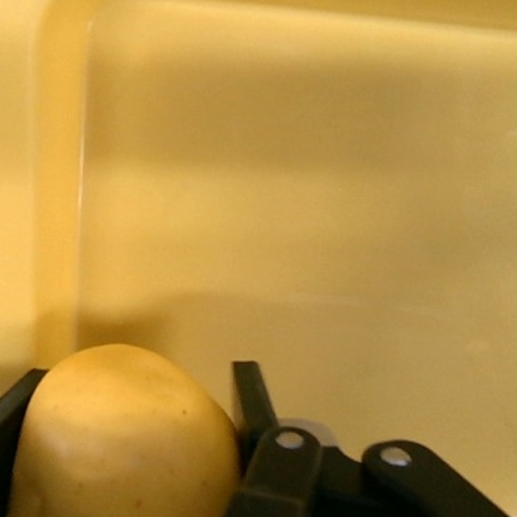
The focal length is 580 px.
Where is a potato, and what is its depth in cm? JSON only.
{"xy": [130, 465], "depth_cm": 11.5}
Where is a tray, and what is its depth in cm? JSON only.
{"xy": [329, 142], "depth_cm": 17.1}
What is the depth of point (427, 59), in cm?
16.6
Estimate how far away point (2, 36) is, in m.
0.128
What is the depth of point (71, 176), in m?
0.160
